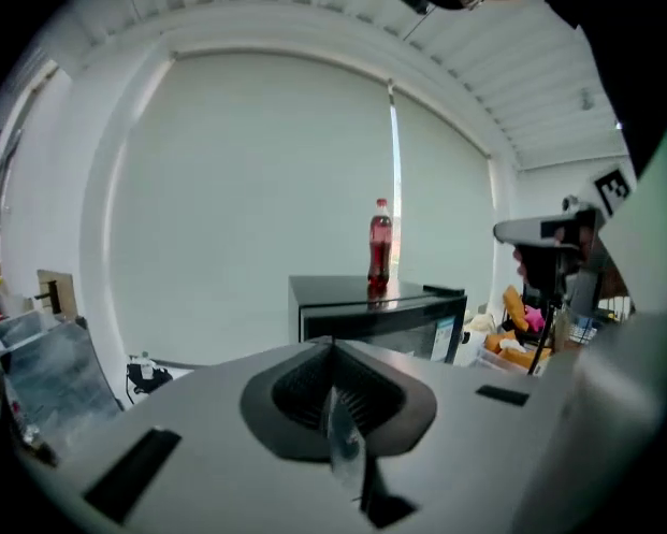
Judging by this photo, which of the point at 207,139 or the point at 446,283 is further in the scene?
the point at 446,283

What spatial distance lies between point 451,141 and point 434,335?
1.888 m

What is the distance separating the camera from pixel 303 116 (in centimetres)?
70.4

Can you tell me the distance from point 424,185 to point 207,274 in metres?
1.481

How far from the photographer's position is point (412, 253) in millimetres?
1042

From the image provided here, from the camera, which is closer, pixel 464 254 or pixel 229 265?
pixel 229 265

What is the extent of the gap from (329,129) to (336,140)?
81 millimetres

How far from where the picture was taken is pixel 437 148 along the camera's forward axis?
3.494ft

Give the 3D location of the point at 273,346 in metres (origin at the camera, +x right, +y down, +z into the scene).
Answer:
(-0.325, 0.433, 0.798)

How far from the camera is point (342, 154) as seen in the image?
0.806 m

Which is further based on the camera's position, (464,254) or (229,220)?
(464,254)

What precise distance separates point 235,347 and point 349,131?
1.398 m

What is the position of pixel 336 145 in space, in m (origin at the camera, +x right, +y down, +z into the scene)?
(0.019, -0.692, 0.789)

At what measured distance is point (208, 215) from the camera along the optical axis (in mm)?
628

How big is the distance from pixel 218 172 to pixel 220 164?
0.041 meters

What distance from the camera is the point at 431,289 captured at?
37.9 cm

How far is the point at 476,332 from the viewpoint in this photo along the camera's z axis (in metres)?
1.272

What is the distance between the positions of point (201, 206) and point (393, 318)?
2.908ft

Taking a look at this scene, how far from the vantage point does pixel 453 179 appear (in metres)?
1.158

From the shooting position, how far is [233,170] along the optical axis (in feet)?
2.092

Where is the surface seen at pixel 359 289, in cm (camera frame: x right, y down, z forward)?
(6.1, 5.4, 37.7)
